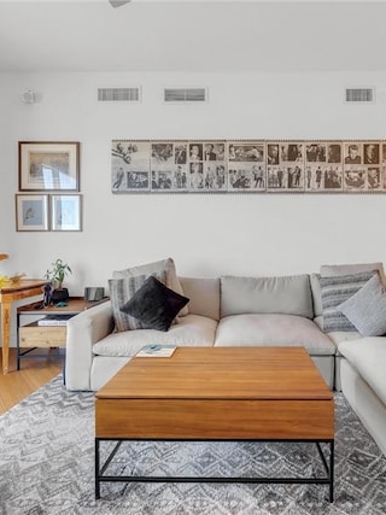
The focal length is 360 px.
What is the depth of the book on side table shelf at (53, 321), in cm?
303.7
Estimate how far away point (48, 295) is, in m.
3.345
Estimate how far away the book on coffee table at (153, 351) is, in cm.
213.5
